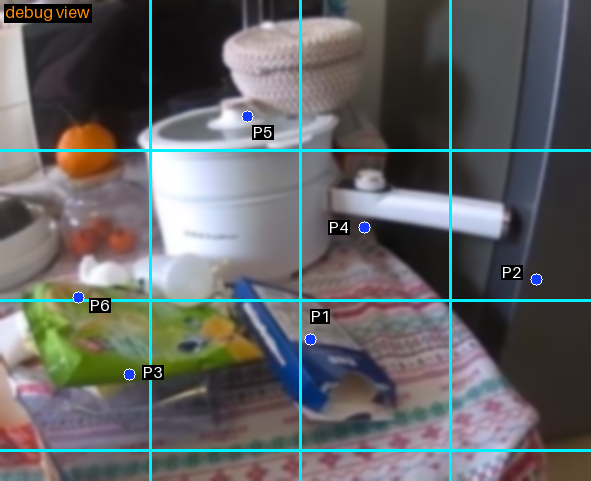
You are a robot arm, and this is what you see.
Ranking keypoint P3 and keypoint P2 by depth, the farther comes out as keypoint P2.
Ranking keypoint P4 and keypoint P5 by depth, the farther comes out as keypoint P4.
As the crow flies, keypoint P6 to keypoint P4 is 498 millimeters.
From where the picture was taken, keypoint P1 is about 397 millimeters away.
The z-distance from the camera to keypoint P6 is 380 millimeters.
